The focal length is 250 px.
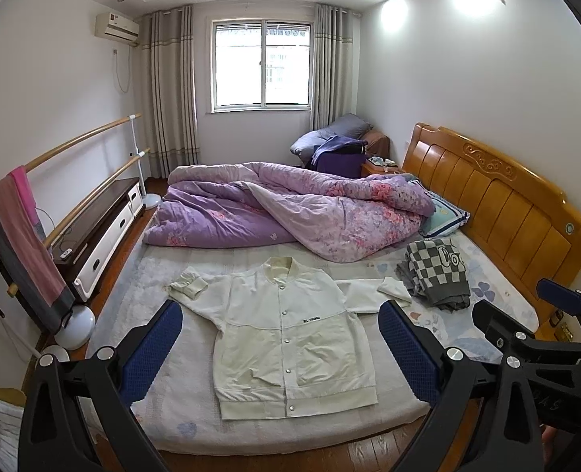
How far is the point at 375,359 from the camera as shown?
0.761m

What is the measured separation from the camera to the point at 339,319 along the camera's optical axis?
90.9 cm

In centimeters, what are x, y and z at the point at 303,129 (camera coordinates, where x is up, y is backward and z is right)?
(157.6, -338.1, 20.5)

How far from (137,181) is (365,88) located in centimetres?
322.2

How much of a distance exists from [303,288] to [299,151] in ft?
7.476

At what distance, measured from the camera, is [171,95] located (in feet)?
9.066

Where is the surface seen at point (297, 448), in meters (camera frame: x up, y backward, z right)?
(-0.666, -0.554, 0.029)

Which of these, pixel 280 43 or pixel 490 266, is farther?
pixel 280 43

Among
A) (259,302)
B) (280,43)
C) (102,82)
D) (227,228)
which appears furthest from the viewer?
(280,43)

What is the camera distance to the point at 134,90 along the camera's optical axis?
2560 mm

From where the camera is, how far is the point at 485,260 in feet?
3.985

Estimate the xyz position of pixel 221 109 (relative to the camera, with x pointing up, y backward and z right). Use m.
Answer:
(1.839, -3.113, -0.978)

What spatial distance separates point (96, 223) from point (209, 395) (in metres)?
1.787

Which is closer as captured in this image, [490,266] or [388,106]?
[490,266]

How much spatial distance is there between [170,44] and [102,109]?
52.19 inches

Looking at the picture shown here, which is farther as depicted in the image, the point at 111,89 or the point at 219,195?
the point at 111,89

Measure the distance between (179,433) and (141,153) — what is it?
301.6 cm

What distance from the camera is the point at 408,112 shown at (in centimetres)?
212.6

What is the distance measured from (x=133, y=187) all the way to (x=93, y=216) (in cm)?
73.0

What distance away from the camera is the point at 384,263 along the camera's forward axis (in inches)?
48.27

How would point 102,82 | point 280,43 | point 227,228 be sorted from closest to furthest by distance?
point 227,228
point 102,82
point 280,43

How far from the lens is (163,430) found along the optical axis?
1.598 feet

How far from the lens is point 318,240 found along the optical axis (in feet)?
4.140
